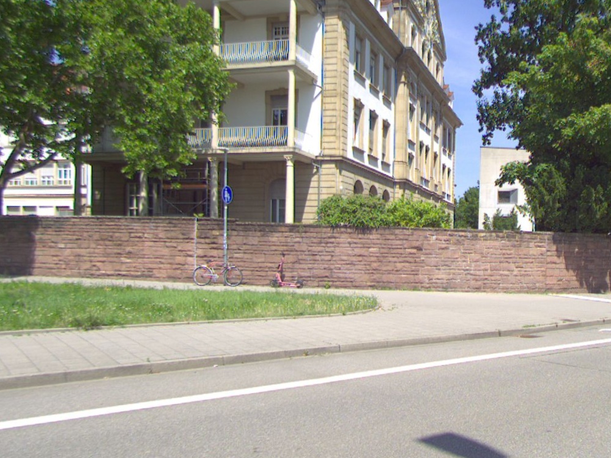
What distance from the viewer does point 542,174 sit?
22805 millimetres

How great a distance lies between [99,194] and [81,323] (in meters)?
30.9

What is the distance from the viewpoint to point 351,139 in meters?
35.9

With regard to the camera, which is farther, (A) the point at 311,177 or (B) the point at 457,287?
(A) the point at 311,177

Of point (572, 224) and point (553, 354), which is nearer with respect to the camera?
point (553, 354)

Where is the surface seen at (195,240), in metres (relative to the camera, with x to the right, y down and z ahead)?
(-3.85, 0.39, 22.50)

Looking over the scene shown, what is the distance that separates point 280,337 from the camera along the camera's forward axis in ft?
33.6

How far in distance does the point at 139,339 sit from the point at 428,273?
13733 mm

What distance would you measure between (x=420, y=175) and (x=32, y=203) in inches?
1780

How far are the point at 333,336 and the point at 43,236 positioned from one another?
695 inches

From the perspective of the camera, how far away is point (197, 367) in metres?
8.41

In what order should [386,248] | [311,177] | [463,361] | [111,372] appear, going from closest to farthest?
1. [111,372]
2. [463,361]
3. [386,248]
4. [311,177]

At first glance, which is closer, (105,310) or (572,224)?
(105,310)

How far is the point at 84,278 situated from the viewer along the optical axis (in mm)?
23337

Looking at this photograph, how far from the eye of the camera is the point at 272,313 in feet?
41.4

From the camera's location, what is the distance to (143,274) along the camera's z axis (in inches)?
908

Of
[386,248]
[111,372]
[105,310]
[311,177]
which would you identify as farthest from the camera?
[311,177]

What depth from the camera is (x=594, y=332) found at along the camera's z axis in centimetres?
1197

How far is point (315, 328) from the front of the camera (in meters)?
11.2

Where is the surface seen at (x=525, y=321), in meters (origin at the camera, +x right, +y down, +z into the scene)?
(4.93, 1.99, 13.02)

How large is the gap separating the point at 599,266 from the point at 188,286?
621 inches

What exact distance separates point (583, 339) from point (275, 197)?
1030 inches

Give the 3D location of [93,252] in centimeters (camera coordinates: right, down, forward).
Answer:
(-772, 89, 2382)
